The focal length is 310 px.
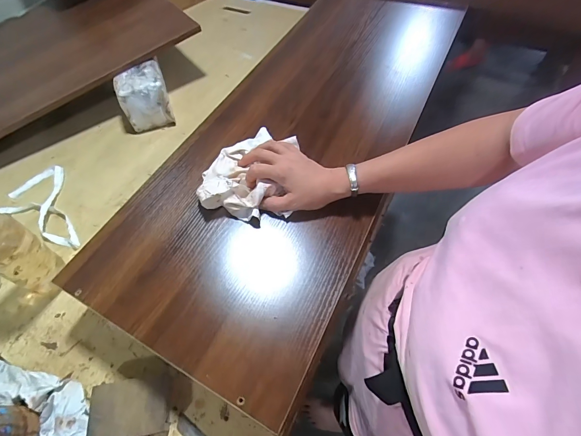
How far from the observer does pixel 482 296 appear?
240mm

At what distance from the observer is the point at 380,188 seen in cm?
44.6

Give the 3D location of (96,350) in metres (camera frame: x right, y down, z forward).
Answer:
(-0.298, 0.203, 0.445)

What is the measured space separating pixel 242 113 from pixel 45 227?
0.43 metres

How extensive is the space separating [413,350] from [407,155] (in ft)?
0.85

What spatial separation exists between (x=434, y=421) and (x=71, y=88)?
764 mm

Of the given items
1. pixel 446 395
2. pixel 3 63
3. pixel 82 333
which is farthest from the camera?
pixel 3 63

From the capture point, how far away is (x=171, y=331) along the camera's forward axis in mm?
363

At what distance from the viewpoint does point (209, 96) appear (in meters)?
0.81

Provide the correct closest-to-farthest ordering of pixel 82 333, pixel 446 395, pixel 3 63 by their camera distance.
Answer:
pixel 446 395 < pixel 82 333 < pixel 3 63

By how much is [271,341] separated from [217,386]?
77 mm

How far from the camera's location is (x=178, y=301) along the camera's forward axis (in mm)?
385

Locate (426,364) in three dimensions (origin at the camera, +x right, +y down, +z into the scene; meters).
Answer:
(0.103, 0.113, 0.247)

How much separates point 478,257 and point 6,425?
55.8 centimetres

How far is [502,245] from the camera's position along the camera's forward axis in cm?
25.2

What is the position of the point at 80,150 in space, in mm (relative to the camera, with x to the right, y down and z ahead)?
(-482, -153, 667)

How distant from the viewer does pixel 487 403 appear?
20.1 centimetres

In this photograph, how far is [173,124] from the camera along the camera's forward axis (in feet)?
2.35

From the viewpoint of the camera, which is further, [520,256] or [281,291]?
[281,291]

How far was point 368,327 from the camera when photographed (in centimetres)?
42.2

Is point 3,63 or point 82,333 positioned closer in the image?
point 82,333

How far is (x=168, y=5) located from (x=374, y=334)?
0.86 metres

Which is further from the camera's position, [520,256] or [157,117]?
[157,117]
